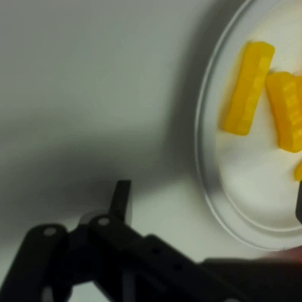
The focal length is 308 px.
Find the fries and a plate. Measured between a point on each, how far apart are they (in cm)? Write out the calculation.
Fries: at (288, 113), depth: about 18.7 cm
Plate: at (248, 181), depth: about 20.7 cm
Difference across the image: about 4.7 cm
Depth difference = 20.7 - 18.7 = 2.0 cm
Straight-line distance = sqrt(difference across the image^2 + depth difference^2) = sqrt(4.7^2 + 2.0^2) = 5.1 cm
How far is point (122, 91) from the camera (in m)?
0.153
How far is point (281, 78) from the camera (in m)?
0.182
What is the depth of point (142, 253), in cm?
9.1
